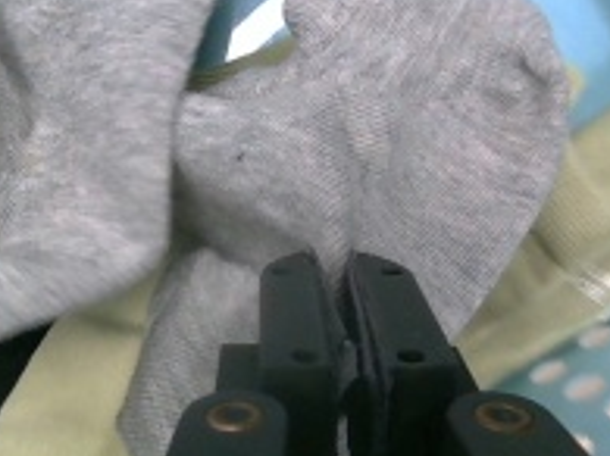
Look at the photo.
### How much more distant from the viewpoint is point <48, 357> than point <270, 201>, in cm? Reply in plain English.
The depth of point <48, 357> minus the depth of point <270, 201> comes out to 3.3 cm.

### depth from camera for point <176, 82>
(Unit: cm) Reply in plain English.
In camera coordinates, point <176, 82> has a depth of 13.4 cm.

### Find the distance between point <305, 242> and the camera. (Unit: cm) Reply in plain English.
Point <305, 242> has a depth from the camera of 12.6 cm.

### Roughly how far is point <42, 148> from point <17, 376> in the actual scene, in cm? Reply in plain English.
The distance of point <42, 148> from point <17, 376> is about 5.7 cm.

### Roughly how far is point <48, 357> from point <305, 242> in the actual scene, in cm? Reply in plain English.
distance from point <48, 357> to point <305, 242> is roughly 7.5 cm

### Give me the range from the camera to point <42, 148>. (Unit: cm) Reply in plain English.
The estimated depth of point <42, 148> from the camera is 14.1 cm.

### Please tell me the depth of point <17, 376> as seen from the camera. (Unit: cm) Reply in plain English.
The z-distance from the camera to point <17, 376> is 15.7 cm.

